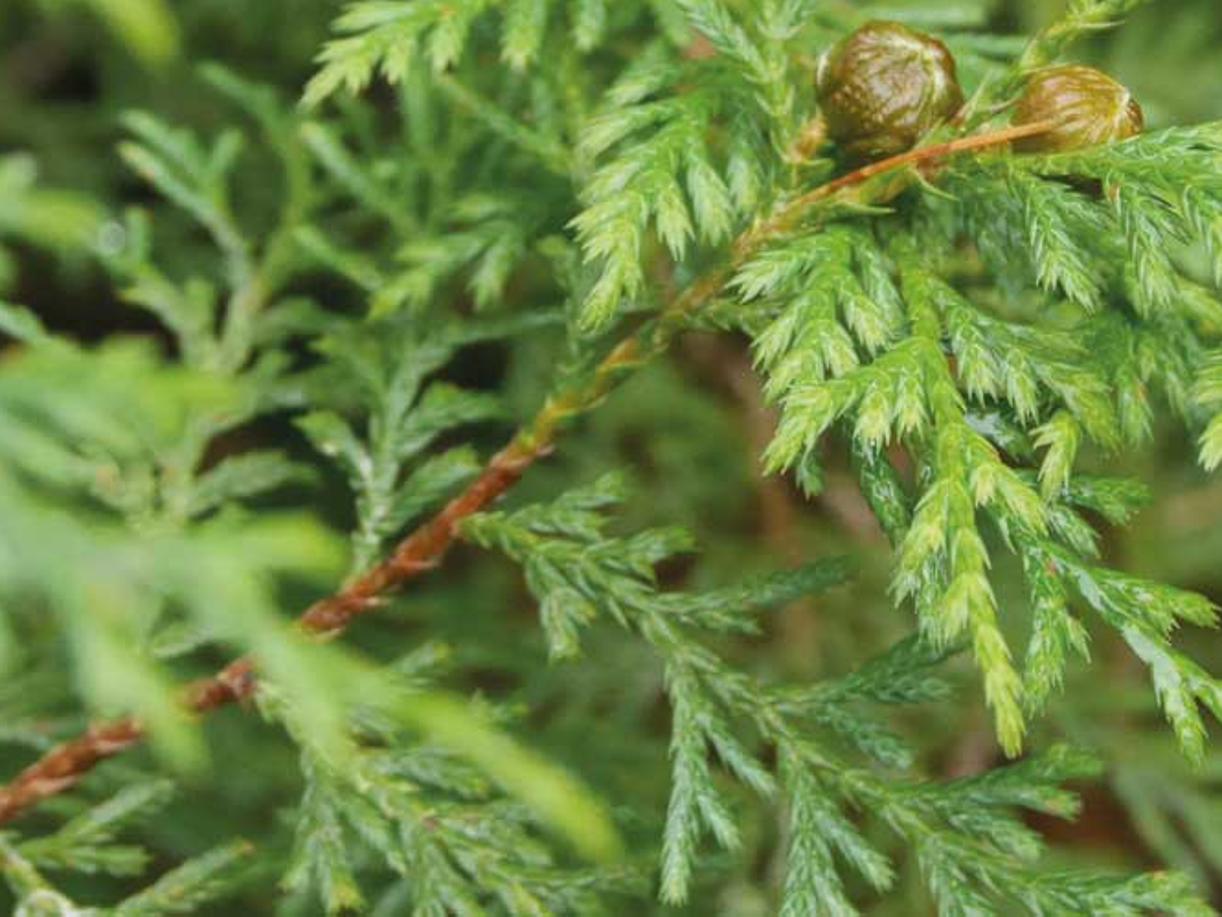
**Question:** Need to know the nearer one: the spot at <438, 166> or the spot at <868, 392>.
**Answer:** the spot at <868, 392>

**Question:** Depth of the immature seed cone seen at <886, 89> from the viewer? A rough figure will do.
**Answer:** 20 cm

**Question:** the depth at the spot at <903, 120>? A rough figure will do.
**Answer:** 20 cm

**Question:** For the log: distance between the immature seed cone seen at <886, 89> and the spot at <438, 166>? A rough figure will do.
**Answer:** 5 cm

